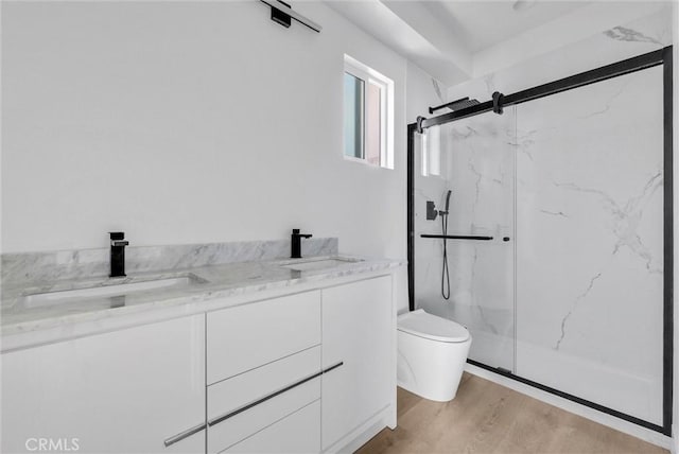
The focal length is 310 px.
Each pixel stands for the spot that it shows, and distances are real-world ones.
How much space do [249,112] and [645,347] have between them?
2.55 metres

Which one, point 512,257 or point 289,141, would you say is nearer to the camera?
point 289,141

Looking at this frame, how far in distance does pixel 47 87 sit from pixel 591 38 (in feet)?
9.87

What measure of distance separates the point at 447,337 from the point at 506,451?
568mm

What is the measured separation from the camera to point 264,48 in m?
1.60

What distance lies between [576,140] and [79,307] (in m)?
2.69

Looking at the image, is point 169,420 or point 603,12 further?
point 603,12

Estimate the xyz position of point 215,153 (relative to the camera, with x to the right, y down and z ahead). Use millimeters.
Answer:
(-569, -340, 1432)

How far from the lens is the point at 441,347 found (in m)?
1.82

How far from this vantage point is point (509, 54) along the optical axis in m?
2.48

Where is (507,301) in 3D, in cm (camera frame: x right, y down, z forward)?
(121, 54, 225)

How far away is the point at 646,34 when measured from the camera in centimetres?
191

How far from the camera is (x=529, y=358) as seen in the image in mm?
2145

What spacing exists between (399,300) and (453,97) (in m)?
1.91

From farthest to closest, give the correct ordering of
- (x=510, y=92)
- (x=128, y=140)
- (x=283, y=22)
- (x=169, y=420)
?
(x=510, y=92) → (x=283, y=22) → (x=128, y=140) → (x=169, y=420)

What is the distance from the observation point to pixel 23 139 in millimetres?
1005

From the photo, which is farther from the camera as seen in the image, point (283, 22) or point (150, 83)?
point (283, 22)

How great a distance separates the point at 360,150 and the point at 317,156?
20.7 inches

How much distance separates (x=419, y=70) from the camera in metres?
2.56

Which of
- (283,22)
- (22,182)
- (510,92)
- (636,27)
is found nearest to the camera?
(22,182)

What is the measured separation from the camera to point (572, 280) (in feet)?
6.84

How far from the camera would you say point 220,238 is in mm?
1450

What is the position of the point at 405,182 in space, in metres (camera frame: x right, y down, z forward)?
(0.53, -0.35, 2.47)
